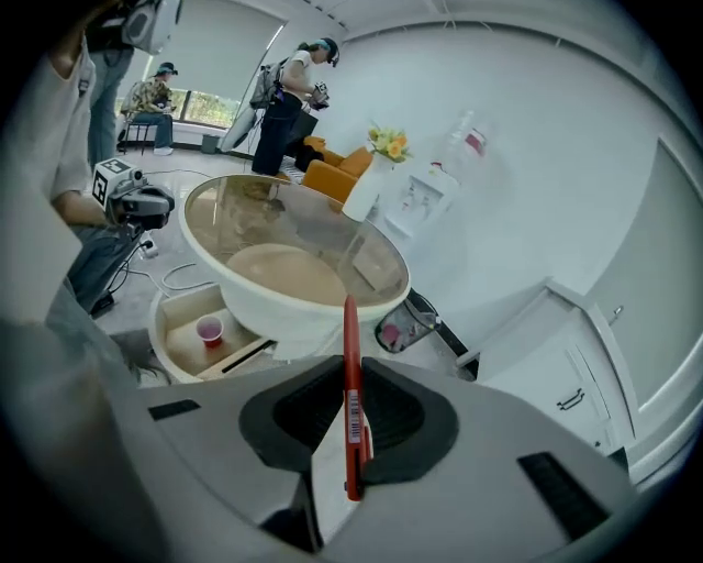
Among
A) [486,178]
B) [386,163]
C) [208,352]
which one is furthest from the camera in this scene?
[486,178]

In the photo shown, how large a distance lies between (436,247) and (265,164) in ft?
4.928

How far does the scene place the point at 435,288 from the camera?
3.680 ft

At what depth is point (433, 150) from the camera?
39.63 inches

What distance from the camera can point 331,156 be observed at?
1514 mm

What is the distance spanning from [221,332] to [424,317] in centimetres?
76.5

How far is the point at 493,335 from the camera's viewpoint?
0.826 m

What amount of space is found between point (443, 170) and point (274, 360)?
1.198m

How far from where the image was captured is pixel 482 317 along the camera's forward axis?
90.6cm

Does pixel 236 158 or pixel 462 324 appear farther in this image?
pixel 236 158

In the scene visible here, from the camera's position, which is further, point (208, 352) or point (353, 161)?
point (353, 161)

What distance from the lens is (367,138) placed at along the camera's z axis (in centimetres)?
139.3

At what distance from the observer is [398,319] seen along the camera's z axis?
753 mm

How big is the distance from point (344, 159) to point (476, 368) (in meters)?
2.080

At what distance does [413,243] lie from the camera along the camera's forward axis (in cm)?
92.8

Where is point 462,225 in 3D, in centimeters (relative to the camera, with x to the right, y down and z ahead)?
(71.9, -32.8, 95.7)

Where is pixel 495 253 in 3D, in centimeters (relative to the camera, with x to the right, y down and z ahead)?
(87.1, -13.8, 83.3)

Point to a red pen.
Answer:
[349,374]
